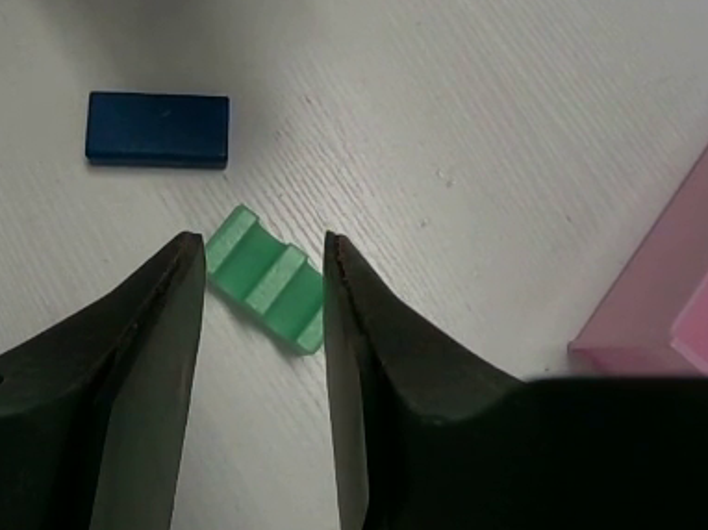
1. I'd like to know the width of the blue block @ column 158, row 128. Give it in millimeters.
31 millimeters
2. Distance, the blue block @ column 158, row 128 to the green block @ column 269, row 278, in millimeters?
81 millimeters
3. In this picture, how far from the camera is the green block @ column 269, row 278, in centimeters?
28.4 centimeters
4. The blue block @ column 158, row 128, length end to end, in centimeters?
5.9 centimeters
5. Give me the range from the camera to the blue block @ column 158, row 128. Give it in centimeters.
30.9 centimeters
